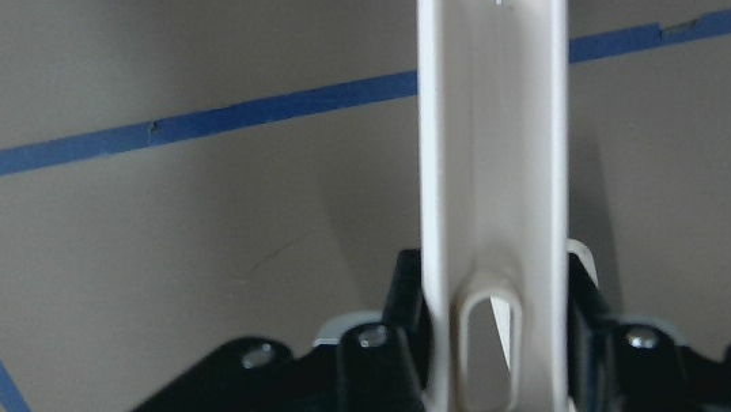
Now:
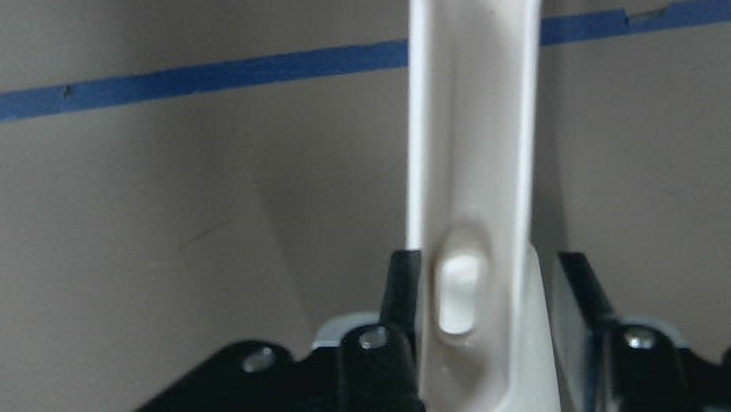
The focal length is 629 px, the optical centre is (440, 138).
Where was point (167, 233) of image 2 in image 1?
[244, 253]
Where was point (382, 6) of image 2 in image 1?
hidden
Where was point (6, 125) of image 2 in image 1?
[99, 160]
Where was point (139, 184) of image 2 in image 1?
[218, 208]
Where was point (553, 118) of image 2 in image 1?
[596, 128]
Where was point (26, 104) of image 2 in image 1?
[117, 140]
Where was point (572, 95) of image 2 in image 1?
[613, 106]
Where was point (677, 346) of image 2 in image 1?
on the gripper
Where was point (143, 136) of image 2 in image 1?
[221, 164]
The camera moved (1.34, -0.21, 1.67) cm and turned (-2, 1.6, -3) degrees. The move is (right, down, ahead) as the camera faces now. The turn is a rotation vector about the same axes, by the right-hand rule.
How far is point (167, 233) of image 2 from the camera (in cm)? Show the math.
Same point in image 1: (244, 253)
Lens distortion: small
With the camera's turn undone = (244, 253) rotated by (2, -1.6, 3) degrees = (220, 221)
Disparity in x = 220 - 167 = 53 px
Pixels from centre = 220 - 440 = -220 px
Depth = (focal length * move right - pixels from centre * move ahead) / disparity = (629 * 1.34 - (-220) * 1.67) / 53 = (842.86 - (-367.4)) / 53 = 1210.26 / 53 = 22.8 cm
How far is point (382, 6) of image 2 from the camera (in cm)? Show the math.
Same point in image 1: hidden, so can't triangulate
Depth ~ 20.7 cm
